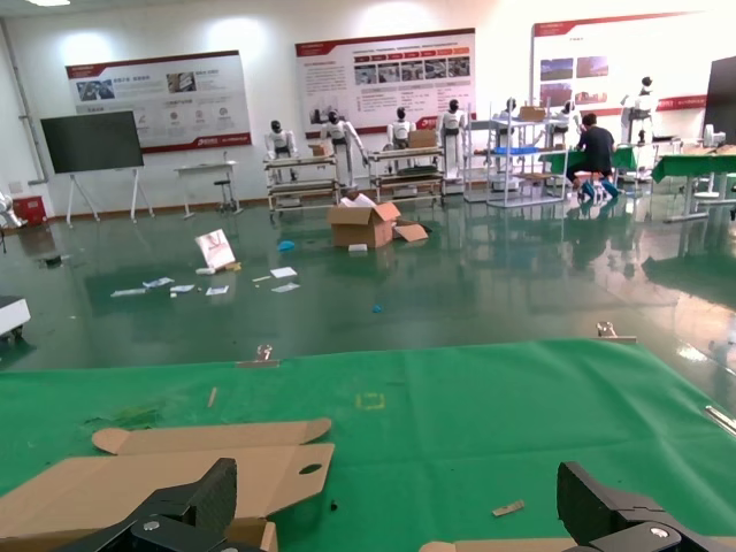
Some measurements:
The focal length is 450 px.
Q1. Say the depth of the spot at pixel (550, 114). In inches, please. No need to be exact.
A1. Its depth is about 248 in.

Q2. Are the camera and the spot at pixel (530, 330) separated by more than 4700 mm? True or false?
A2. False

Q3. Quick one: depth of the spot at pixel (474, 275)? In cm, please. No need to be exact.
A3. The camera is 365 cm from the spot at pixel (474, 275).

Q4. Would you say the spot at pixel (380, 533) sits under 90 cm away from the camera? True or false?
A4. True

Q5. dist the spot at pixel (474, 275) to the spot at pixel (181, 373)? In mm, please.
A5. Best guess: 3126 mm.

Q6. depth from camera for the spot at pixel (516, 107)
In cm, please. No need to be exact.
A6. About 676 cm from the camera.

